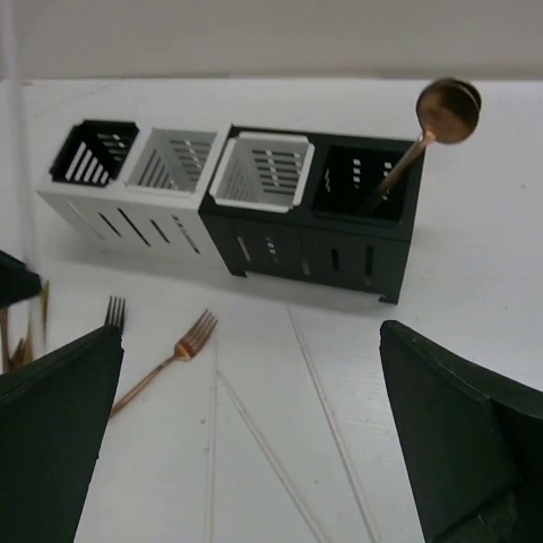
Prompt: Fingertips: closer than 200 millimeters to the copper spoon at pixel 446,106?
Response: nope

